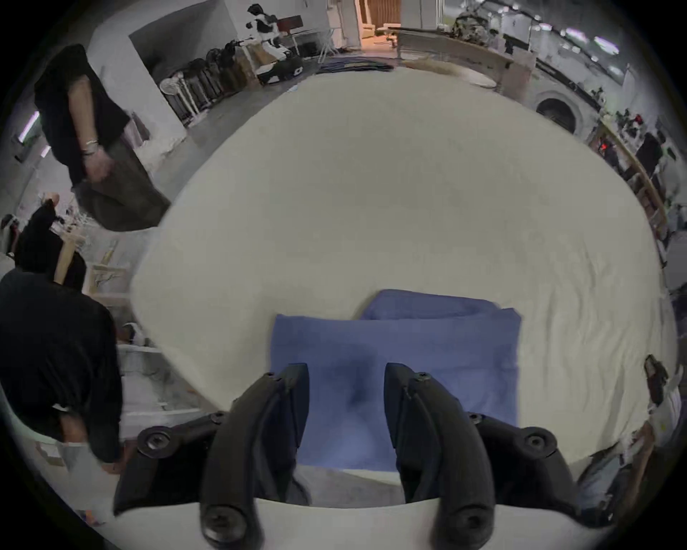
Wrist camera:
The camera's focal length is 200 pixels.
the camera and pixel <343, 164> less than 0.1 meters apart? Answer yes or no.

no

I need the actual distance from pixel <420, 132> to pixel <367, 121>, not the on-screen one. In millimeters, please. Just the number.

104

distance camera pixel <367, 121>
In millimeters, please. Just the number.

319

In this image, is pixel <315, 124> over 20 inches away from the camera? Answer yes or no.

no

